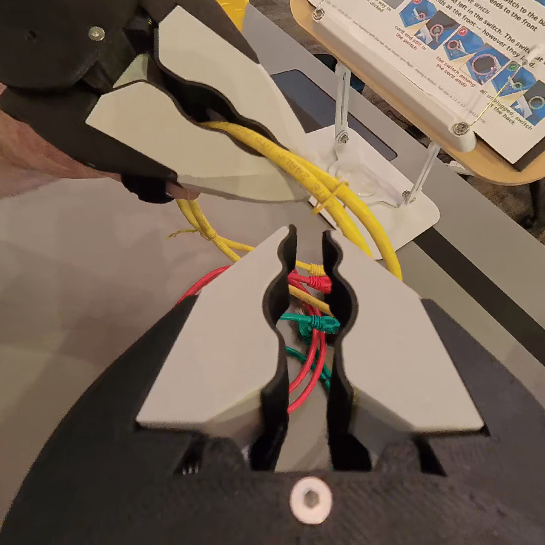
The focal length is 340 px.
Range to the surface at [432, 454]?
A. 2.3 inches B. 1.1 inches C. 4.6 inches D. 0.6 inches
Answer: A
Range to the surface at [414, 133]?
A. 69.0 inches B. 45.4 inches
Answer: A
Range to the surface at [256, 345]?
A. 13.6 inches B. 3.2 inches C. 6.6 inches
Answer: B
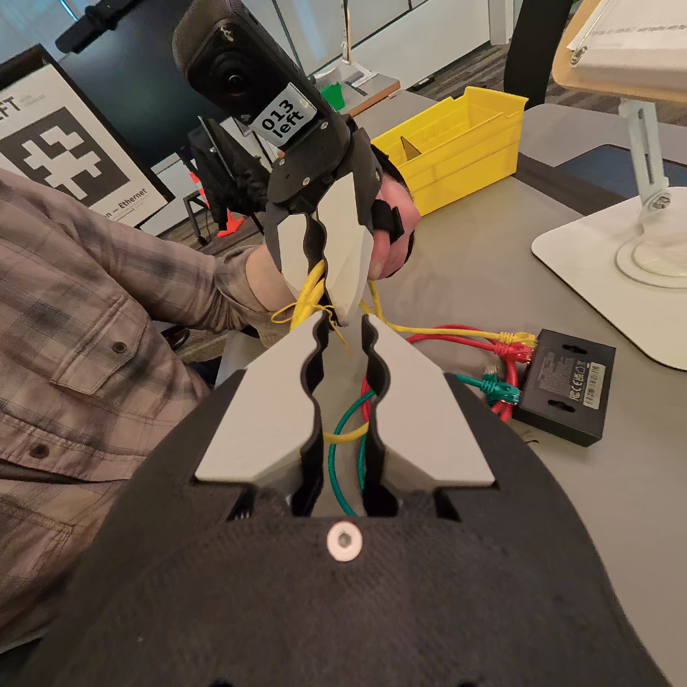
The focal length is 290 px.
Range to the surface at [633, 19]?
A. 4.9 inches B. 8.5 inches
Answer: B
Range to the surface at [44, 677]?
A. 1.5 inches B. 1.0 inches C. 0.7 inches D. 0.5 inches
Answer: A
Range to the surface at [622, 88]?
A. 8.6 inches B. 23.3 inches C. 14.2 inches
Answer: A
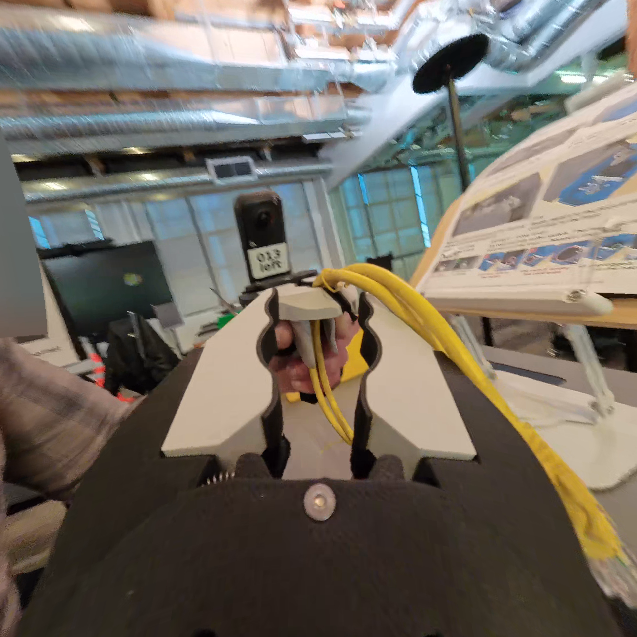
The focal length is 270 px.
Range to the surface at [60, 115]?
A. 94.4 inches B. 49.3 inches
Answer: A
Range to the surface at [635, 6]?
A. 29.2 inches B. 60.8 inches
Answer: B
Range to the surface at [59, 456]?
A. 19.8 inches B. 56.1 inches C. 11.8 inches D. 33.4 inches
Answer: C
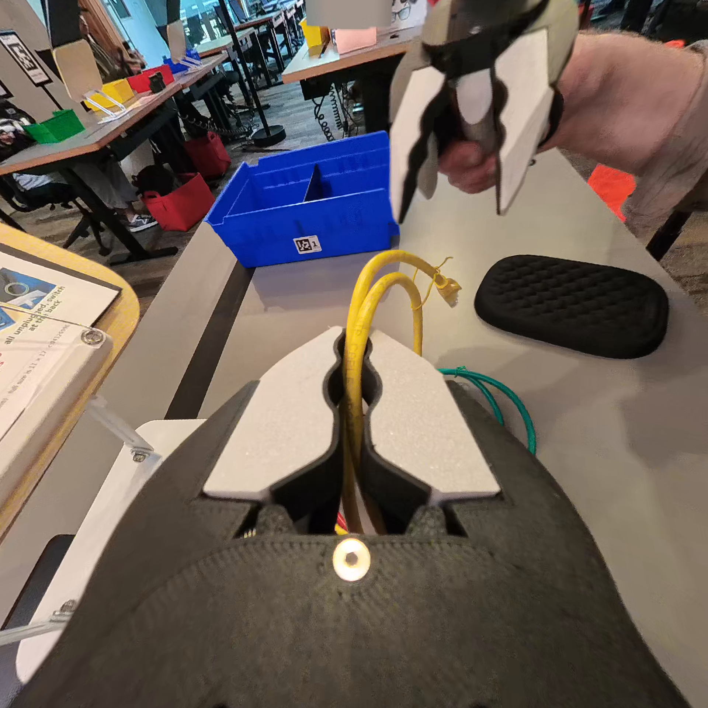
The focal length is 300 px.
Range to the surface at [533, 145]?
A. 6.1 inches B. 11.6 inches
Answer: A
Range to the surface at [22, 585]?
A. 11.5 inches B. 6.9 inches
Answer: A
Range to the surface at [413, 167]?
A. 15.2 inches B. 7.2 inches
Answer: B
